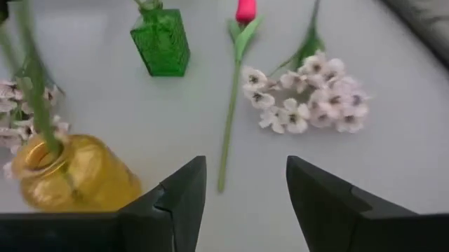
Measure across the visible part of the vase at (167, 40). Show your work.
Physical span ≈ 6.8 cm
Edges: (137, 49), (186, 36)
Apparent span = √((186 - 137)² + (49 - 36)²) = 51 px
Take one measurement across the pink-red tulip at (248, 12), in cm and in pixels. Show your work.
Physical span ≈ 3.2 cm
Edges: (236, 12), (256, 12)
Apparent span = 256 - 236 = 20 px
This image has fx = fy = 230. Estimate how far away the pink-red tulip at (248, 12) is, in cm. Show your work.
Depth = focal length · physical span / apparent span = 230 · 3.2 / 20 = 36.8 cm
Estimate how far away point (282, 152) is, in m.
0.242
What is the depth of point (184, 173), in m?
0.084
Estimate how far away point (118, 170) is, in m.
0.184
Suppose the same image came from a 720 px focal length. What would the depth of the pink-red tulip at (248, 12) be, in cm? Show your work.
Depth = focal length · physical span / apparent span = 720 · 3.2 / 20 = 115.2 cm
